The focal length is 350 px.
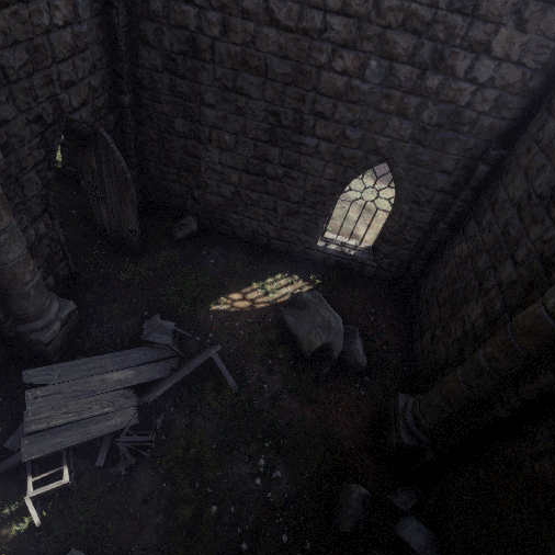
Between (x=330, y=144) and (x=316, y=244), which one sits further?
(x=316, y=244)

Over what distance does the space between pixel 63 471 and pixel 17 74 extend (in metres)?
6.64

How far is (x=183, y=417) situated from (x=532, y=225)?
740 cm

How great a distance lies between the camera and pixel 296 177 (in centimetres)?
887

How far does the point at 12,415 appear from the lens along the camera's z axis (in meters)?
6.58

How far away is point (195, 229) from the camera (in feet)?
32.9

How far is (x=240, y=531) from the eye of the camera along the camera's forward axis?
6183 mm

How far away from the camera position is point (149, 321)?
7725mm

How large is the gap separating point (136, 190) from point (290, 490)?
8349 millimetres

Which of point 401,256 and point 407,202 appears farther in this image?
point 401,256

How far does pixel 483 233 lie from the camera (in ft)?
24.8

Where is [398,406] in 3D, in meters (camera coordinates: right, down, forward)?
(2.47, 2.63, 7.38)

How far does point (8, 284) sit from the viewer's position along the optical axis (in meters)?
5.79

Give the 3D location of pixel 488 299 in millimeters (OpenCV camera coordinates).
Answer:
(4003, 419, 6785)

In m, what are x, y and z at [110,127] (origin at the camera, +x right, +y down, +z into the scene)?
(-3.98, -3.55, 8.10)

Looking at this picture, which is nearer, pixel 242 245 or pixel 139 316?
pixel 139 316

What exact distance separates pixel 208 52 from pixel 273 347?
6752 millimetres

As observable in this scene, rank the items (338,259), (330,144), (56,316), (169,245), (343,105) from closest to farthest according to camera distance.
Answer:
(56,316) → (343,105) → (330,144) → (169,245) → (338,259)

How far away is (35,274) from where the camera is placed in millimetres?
6163

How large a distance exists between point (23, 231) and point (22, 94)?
224 centimetres

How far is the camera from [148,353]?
7564 mm

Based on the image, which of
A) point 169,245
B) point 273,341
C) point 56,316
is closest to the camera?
point 56,316

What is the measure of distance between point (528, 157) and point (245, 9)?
6.14m
